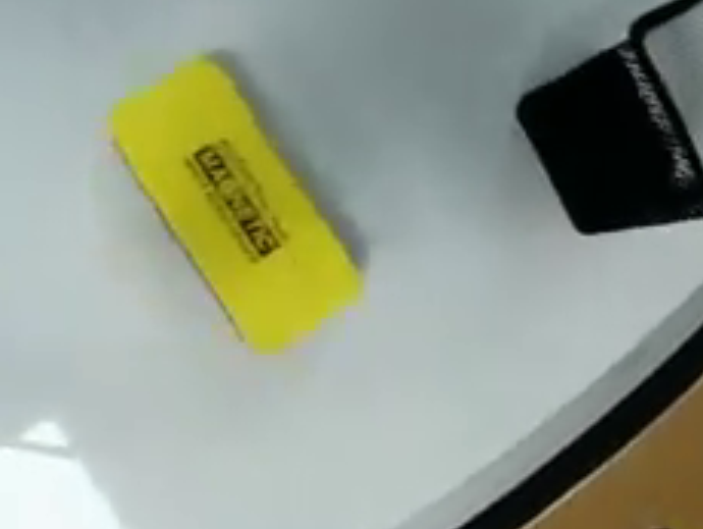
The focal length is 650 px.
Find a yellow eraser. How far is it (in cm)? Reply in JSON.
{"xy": [200, 154], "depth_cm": 23.3}
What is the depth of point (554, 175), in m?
0.275
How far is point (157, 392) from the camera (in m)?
0.252
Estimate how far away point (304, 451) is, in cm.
25.9
